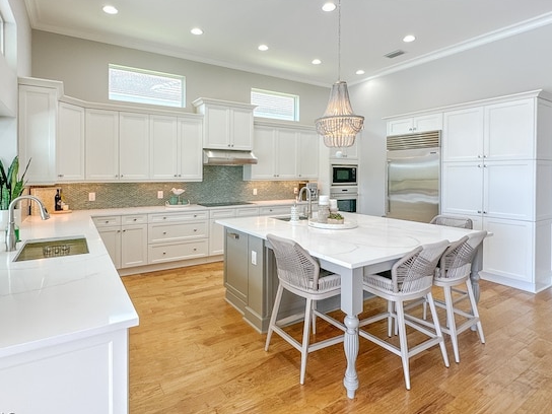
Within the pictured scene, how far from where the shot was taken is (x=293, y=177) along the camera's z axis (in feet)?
20.6

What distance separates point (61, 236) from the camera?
8.78ft

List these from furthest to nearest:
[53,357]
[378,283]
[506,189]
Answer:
[506,189], [378,283], [53,357]

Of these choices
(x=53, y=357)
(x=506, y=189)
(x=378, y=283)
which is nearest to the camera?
(x=53, y=357)

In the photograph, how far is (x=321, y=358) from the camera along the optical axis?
256cm

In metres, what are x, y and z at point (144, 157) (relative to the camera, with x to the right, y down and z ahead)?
(-1.88, -0.70, 4.82)

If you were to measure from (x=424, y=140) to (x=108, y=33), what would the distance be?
465cm

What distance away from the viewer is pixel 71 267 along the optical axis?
5.82 ft

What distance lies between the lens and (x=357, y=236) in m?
2.76

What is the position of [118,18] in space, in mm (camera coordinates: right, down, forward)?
(-1909, -2275, 4089)

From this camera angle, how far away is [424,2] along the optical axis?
3.78m

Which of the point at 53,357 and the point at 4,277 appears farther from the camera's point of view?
the point at 4,277

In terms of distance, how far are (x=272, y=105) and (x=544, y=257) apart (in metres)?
4.70

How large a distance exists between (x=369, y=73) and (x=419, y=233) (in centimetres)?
433

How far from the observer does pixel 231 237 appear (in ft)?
11.4

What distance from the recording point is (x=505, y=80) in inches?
182

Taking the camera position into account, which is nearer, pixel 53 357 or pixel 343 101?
pixel 53 357

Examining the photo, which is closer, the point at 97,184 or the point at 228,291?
the point at 228,291

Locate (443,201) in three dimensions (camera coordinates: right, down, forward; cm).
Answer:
(235, -8, 484)

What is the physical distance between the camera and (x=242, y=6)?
384 centimetres

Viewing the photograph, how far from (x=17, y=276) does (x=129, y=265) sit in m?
3.08

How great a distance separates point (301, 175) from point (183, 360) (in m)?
4.36

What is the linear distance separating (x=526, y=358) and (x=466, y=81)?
155 inches
